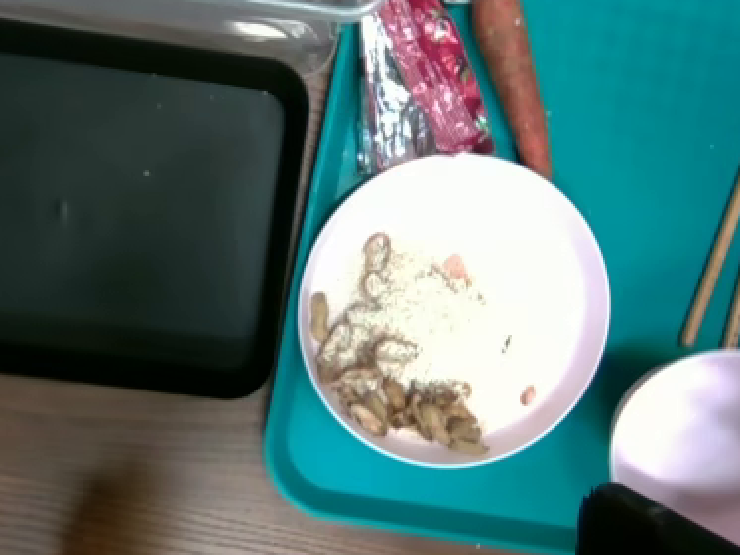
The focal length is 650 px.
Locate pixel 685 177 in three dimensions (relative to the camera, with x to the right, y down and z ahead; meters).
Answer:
(0.194, -0.062, 0.432)

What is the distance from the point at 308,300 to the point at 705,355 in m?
0.229

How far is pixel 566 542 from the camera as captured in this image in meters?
0.436

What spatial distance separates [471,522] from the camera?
1.394ft

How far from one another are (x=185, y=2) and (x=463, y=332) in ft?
0.792

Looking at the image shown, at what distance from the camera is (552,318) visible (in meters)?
0.416

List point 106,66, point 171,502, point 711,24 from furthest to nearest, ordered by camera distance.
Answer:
point 711,24
point 171,502
point 106,66

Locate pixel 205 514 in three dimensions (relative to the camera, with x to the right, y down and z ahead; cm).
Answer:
(-10.3, 14.8, 39.0)

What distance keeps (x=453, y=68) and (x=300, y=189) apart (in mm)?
108

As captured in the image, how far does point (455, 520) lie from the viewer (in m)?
0.422

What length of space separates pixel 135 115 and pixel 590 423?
1.121 ft

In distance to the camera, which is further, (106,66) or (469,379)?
(469,379)

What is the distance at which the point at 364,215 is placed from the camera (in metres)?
0.383

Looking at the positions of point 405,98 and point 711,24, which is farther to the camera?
point 711,24

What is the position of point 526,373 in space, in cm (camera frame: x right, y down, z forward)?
(9.5, 6.0, 41.8)

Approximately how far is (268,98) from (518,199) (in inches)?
6.24

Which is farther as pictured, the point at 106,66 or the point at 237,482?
the point at 237,482

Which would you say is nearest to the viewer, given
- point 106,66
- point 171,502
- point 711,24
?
point 106,66

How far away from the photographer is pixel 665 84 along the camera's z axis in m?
0.424

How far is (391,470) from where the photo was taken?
1.356 feet

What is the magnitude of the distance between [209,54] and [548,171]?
0.210 m

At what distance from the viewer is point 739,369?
1.318 feet

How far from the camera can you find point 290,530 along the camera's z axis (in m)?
0.403
